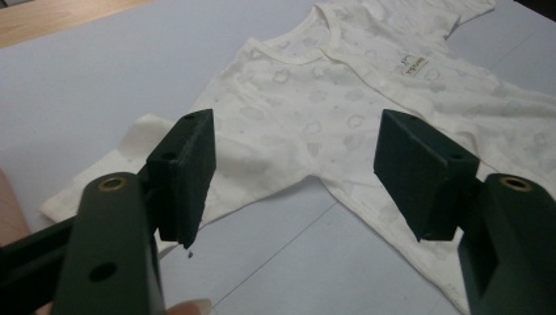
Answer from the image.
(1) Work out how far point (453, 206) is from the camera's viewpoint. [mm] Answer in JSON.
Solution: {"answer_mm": 79}
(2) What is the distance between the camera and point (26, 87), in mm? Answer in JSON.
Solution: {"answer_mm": 240}
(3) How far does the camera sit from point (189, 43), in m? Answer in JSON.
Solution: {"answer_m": 0.289}
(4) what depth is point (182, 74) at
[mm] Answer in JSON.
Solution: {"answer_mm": 266}
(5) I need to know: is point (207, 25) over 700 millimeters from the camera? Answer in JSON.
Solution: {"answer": false}
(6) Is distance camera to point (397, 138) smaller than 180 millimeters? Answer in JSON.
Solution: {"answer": true}
